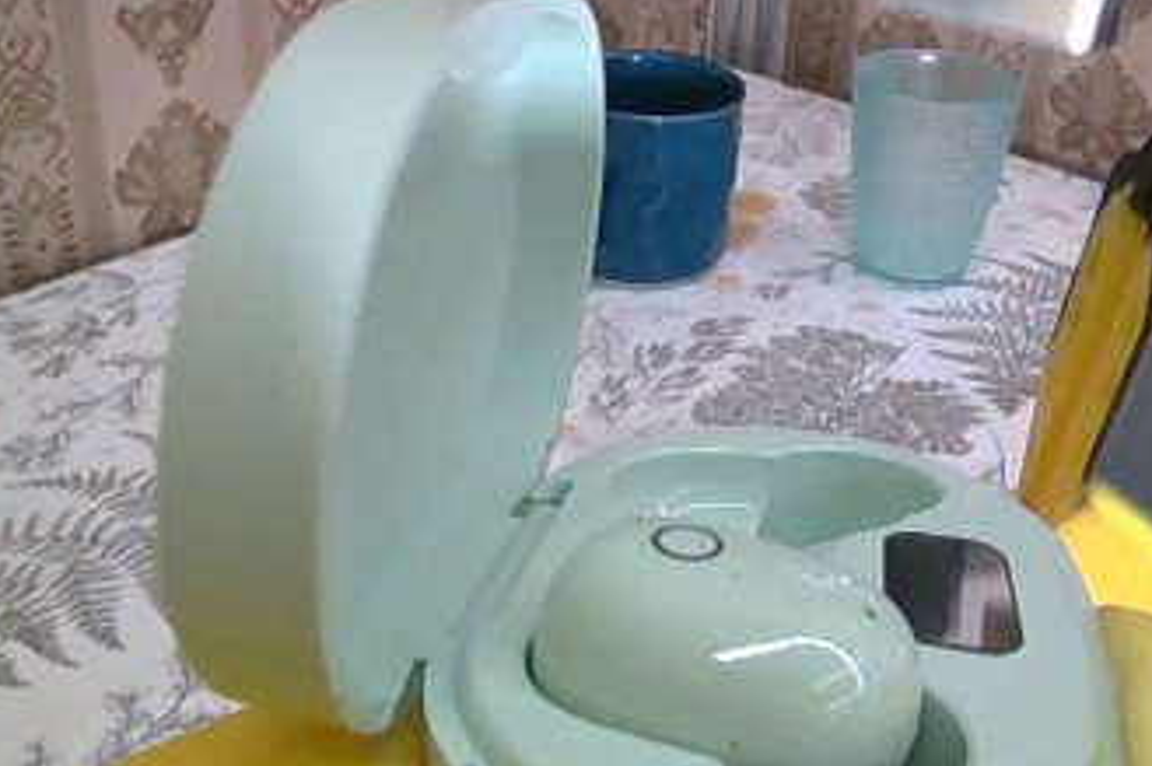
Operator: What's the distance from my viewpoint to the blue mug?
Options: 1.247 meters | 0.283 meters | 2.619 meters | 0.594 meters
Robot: 0.594 meters
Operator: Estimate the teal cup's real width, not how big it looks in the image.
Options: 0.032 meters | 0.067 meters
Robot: 0.067 meters
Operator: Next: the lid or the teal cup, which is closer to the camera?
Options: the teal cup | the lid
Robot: the lid
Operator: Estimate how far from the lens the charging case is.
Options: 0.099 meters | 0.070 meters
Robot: 0.070 meters
